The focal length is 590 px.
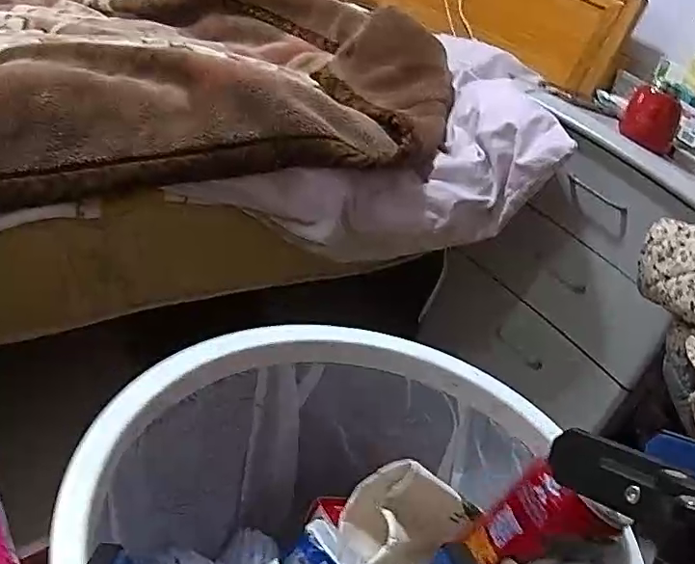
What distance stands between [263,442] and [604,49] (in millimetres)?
1106

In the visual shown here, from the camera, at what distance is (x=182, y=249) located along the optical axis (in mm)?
675

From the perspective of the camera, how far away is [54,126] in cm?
55.1

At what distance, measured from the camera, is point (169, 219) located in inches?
25.55

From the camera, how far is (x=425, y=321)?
1.056 metres

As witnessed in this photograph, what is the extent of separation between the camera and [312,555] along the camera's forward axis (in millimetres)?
205

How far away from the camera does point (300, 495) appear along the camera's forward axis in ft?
1.029

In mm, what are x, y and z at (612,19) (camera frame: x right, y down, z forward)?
(537, -553, 1038)

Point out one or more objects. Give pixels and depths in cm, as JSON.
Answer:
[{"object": "white paper cup", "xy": [400, 545], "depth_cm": 24.6}, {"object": "white trash bin", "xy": [101, 458], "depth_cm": 18.8}, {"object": "bed", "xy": [53, 111], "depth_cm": 55.1}]

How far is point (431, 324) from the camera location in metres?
1.050

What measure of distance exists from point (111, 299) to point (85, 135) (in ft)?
0.632

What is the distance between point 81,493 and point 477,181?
2.226 feet

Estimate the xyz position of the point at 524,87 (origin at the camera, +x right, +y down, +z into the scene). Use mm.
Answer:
(264, -297, 827)

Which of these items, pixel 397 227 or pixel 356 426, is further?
pixel 397 227

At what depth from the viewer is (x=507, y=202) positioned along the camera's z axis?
76.5cm

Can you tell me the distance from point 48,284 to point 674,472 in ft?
1.991

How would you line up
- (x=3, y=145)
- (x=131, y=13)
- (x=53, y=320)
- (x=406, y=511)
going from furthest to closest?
(x=131, y=13), (x=53, y=320), (x=3, y=145), (x=406, y=511)
